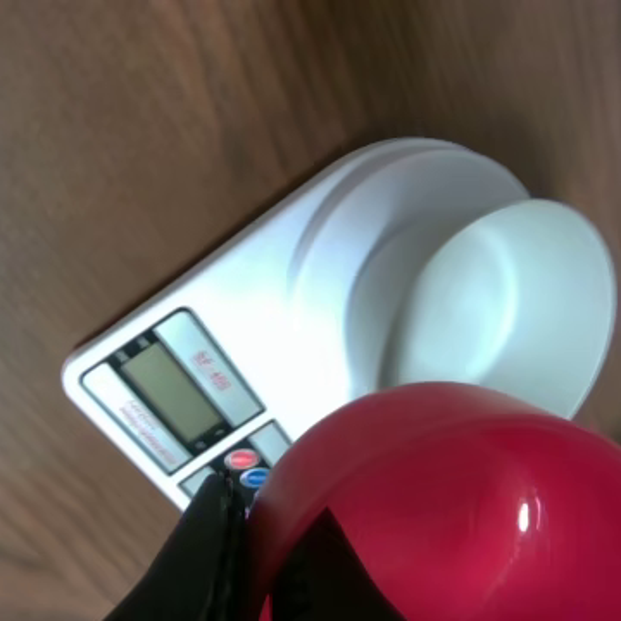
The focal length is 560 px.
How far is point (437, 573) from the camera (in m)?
0.11
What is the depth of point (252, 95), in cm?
23.6
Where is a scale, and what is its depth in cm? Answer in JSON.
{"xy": [409, 276], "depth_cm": 19.9}
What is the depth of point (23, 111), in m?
0.21
